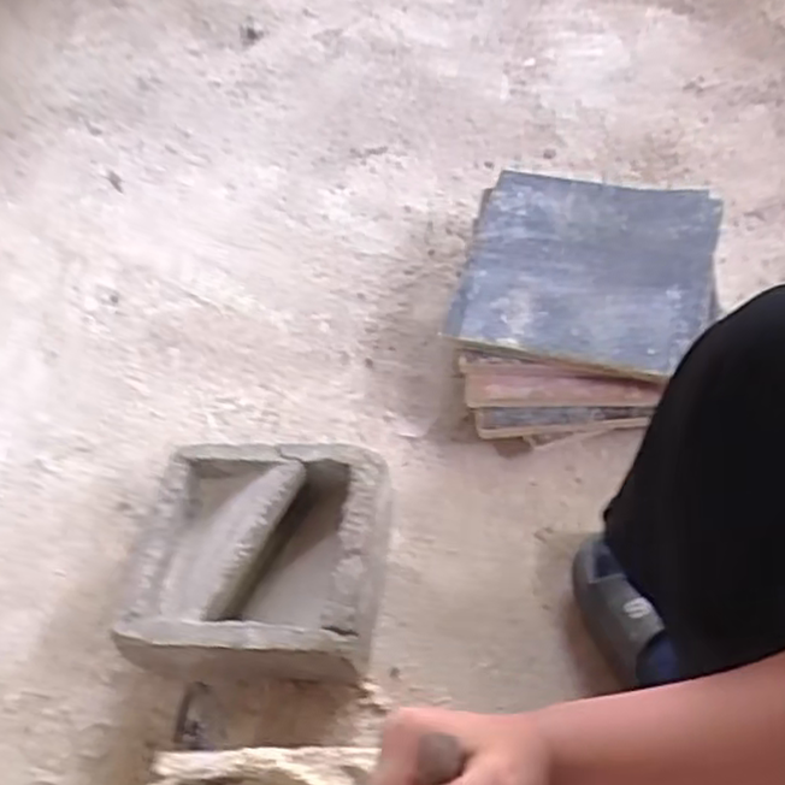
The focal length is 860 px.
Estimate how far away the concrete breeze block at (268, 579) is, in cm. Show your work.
Edge pixels: (133, 565), (385, 563)
True size ≈ 23.1 cm
Size in the image = sqrt((385 - 133)^2 + (565 - 563)^2) = 252 px
Depth = focal length * true size / size in the image = 860 * 23.1 / 252 = 78.8 cm
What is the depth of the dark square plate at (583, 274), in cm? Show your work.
Edge pixels: (463, 263), (718, 308)
True size ≈ 27.9 cm
Size in the image = sqrt((718 - 463)^2 + (308 - 263)^2) = 259 px
Depth = focal length * true size / size in the image = 860 * 27.9 / 259 = 92.6 cm
